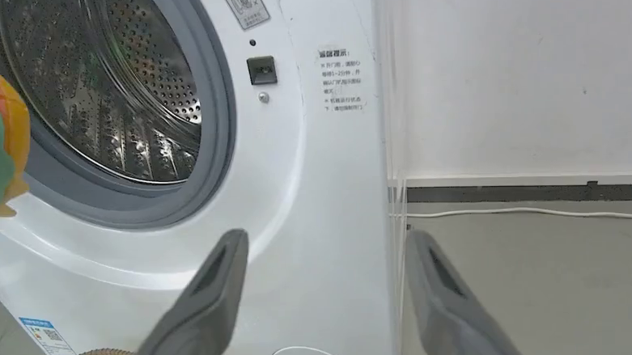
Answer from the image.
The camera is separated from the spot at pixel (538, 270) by 726 millimeters.
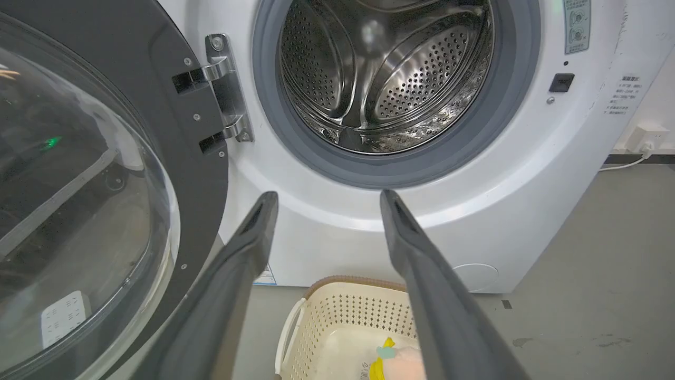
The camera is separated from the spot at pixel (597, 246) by 661 millimeters.
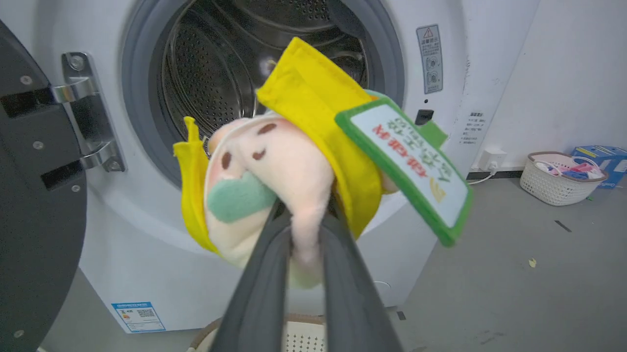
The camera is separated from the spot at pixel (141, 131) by 287 millimeters.
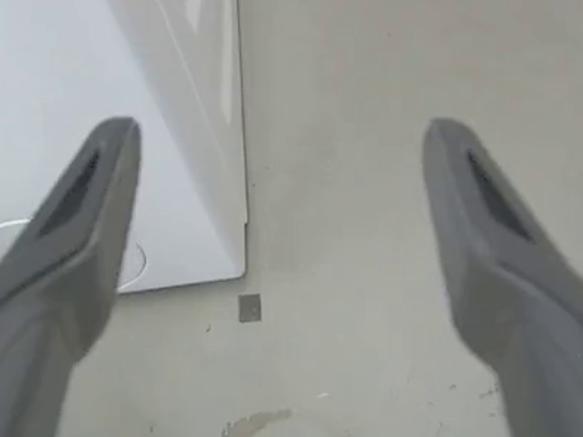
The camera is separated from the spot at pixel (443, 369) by 496 millimeters.
